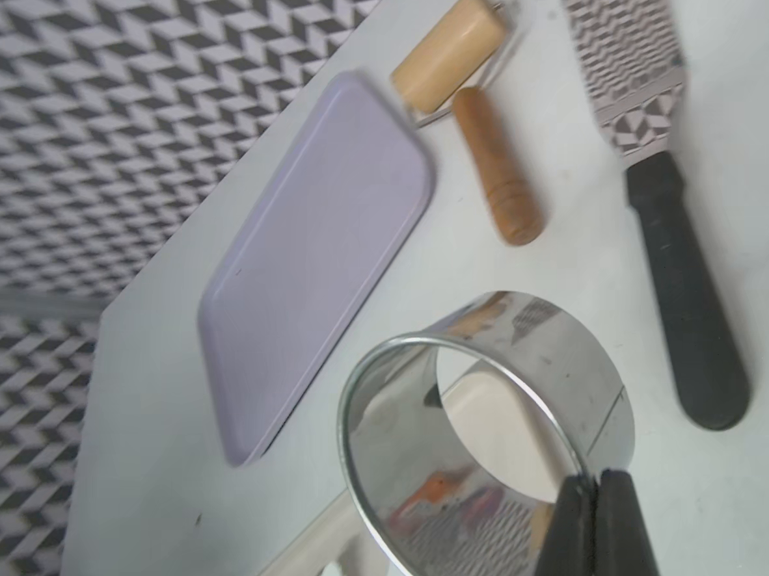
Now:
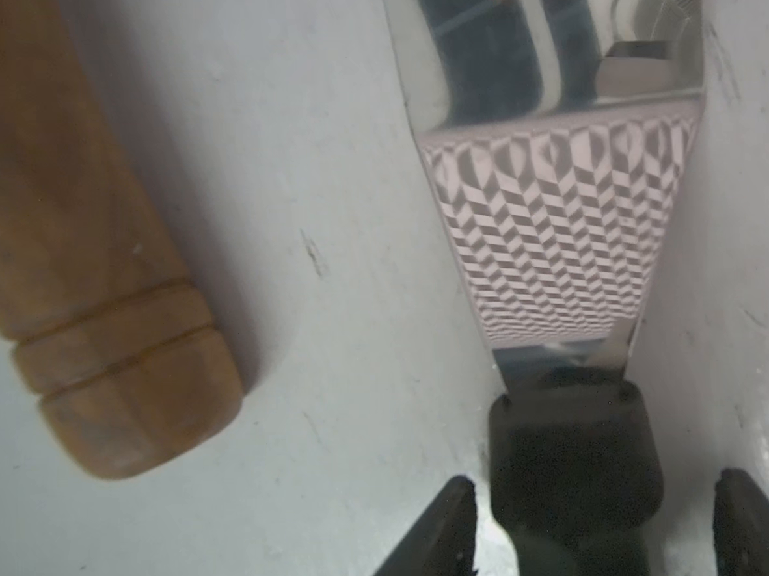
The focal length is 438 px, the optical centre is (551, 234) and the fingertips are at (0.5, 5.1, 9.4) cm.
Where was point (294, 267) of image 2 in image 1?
[558, 181]
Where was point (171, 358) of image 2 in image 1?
[523, 195]
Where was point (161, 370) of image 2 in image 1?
[522, 202]
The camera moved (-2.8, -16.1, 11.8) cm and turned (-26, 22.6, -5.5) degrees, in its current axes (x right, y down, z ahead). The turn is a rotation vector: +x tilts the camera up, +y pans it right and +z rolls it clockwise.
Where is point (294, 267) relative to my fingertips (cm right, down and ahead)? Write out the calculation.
Match in image 1: (558, 181)
Lens distortion: small
Without the rotation = (558, 181) rotated by (26, -22.6, 5.5) degrees = (375, -76)
Parallax in y = -76 - 267 = -343 px
Pixels from centre = -76 - 234 = -310 px
Depth = (focal length * move down - pixels from centre * move ahead) / parallax = (438 * (-16.1) - (-310) * 11.8) / (-343) = (-7051.8 - (-3658)) / (-343) = -3393.8 / (-343) = 9.9 cm
Right of the camera = (x - centre x) * depth / focal length = (294 - 551) * 9.9 / 438 = -5.8 cm
Down from the camera = (y - centre y) * depth / focal length = (267 - 234) * 9.9 / 438 = 0.7 cm
Offset = (right, down, depth) - fingertips = (-5.8, 0.7, 9.9) - (0.5, 5.1, 9.4) = (-6.3, -4.4, 0.5) cm
Between the fingers? no
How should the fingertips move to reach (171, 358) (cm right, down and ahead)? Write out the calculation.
Match in image 1: (523, 195)
Lens distortion: small
Without the rotation = (523, 195) rotated by (26, -22.6, 5.5) degrees = (326, -67)
Parallax in y = -67 - 358 = -425 px
Pixels from centre = -67 - 234 = -301 px
Depth = (focal length * move down - pixels from centre * move ahead) / parallax = (438 * (-16.1) - (-301) * 11.8) / (-425) = (-7051.8 - (-3551.8)) / (-425) = -3500 / (-425) = 8.2 cm
Right of the camera = (x - centre x) * depth / focal length = (171 - 551) * 8.2 / 438 = -7.1 cm
Down from the camera = (y - centre y) * depth / focal length = (358 - 234) * 8.2 / 438 = 2.3 cm
Offset = (right, down, depth) - fingertips = (-7.1, 2.3, 8.2) - (0.5, 5.1, 9.4) = (-7.6, -2.8, -1.2) cm
Between the fingers? no
